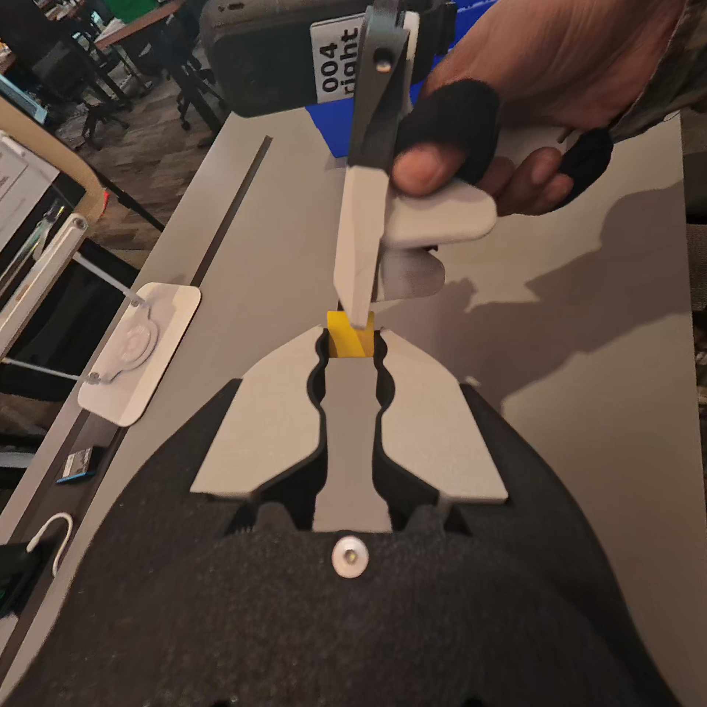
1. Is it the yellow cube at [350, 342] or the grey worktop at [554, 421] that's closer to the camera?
The yellow cube.
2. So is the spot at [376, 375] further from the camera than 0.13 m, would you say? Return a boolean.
True
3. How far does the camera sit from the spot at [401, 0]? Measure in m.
It's 0.116 m away.
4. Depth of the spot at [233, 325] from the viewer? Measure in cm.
The spot at [233, 325] sits about 41.7 cm away.
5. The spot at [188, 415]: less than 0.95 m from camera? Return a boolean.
True
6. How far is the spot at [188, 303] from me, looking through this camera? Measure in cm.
Estimated at 46.3 cm.
